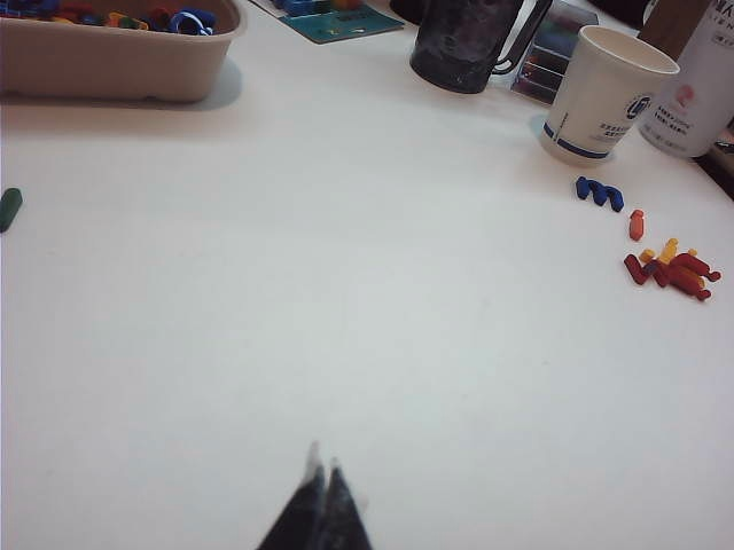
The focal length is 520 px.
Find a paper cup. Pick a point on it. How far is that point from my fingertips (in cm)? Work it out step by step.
Where the fingertips would meet: pixel (325, 476), depth ≈ 9.6 cm
Paper cup: pixel (615, 73), depth ≈ 35.6 cm
Ahead = object depth - fingertip depth = 35.6 - 9.6 = 26.0 cm
Right of the fingertips ≈ 17.3 cm
Down from the fingertips ≈ -17.3 cm
Straight-line distance = sqrt(ahead^2 + right^2 + down^2) = sqrt(26.0^2 + 17.3^2 + (-17.3)^2) = 35.7 cm
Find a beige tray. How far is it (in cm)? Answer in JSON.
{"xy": [60, 60], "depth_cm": 27.1}
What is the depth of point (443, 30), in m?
0.43
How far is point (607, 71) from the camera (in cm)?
35.8
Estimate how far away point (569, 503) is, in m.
0.20
